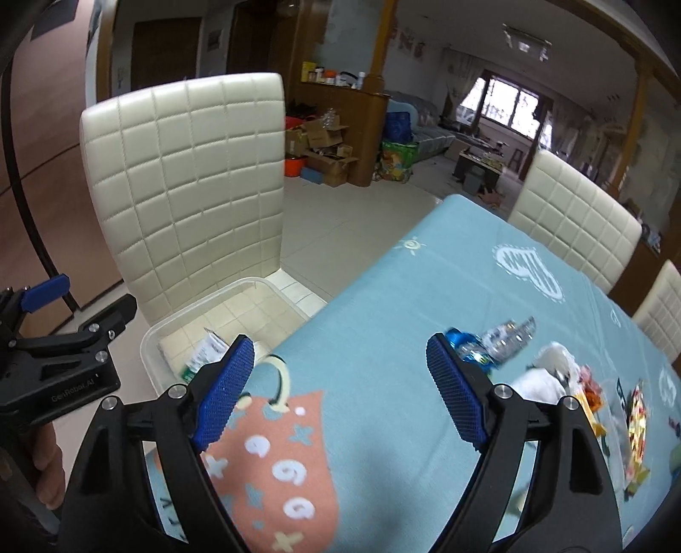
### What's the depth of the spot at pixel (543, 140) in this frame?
~3.587 m

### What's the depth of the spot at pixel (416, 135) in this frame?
~2.908 m

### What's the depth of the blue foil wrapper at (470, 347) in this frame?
~0.212 m

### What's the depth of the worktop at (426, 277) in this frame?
~0.313 m

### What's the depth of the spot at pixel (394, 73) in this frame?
~3.090 m

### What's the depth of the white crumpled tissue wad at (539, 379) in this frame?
~0.179 m

